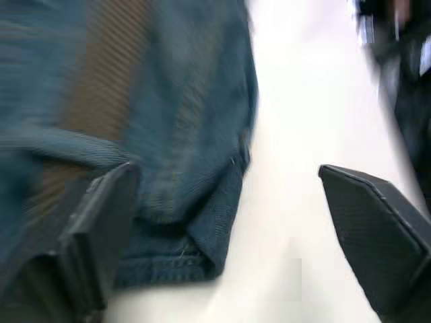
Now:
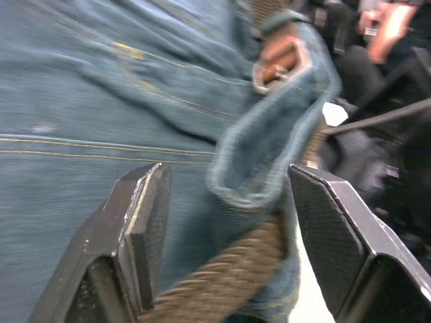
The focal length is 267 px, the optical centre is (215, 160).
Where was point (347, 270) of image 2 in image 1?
on the gripper
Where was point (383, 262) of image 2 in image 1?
on the gripper
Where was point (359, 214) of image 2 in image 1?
on the gripper
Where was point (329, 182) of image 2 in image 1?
on the gripper
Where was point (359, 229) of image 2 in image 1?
on the gripper
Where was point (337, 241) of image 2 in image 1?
on the gripper
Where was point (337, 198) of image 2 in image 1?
on the gripper
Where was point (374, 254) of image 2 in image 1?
on the gripper
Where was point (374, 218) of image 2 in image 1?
on the gripper
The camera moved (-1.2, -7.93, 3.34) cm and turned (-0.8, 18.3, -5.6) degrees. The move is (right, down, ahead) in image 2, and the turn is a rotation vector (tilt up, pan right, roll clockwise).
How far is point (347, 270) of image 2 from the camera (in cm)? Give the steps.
Match in image 1: it moves with the camera, so can't triangulate
Estimated depth ≈ 6.4 cm
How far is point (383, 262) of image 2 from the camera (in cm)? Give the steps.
Match in image 1: it moves with the camera, so can't triangulate
Estimated depth ≈ 5.7 cm
